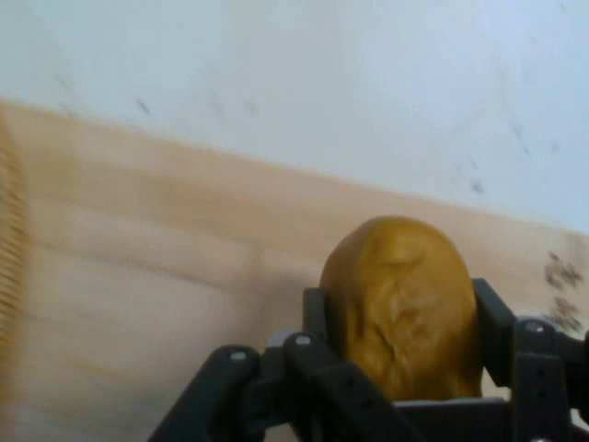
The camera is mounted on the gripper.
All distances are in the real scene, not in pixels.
What distance separates the spot at (323, 192) from the spot at (167, 234)? Reply in plain English.
Looks like 83 mm.
What distance separates the spot at (77, 140) from the spot at (205, 29)? Reply in plain English.
Looks like 98 mm.
What distance separates the spot at (40, 252) from the spot at (467, 306)? Reply in plain English.
Looks like 200 mm.
